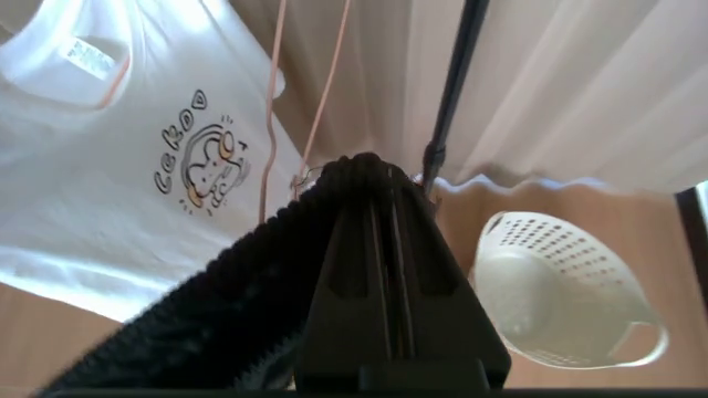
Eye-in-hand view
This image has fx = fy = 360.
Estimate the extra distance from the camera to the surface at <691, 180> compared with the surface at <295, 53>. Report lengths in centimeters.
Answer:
48.6 cm
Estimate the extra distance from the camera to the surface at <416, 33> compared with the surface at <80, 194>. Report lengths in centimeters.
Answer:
20.4 cm
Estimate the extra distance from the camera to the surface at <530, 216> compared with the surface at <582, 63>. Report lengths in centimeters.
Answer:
29.4 cm
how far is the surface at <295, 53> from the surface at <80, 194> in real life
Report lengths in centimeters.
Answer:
45.5 cm
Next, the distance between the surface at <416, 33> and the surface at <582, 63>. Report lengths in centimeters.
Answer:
35.9 cm
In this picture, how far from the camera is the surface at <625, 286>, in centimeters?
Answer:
95.8 cm
